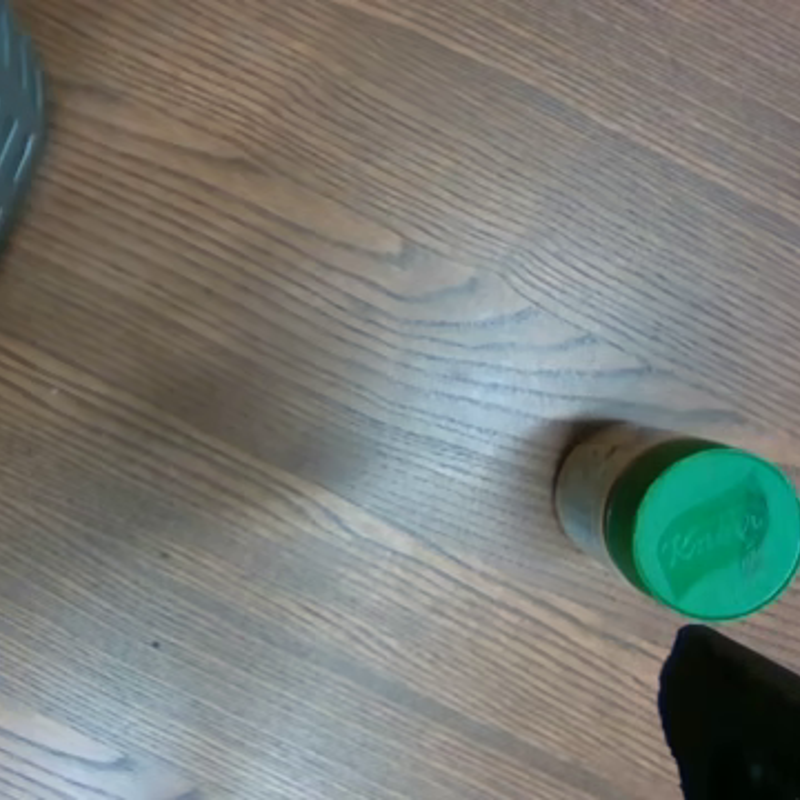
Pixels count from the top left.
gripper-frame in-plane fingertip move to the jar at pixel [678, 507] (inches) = right 5.2 / down 3.1
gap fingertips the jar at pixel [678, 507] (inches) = 8.4
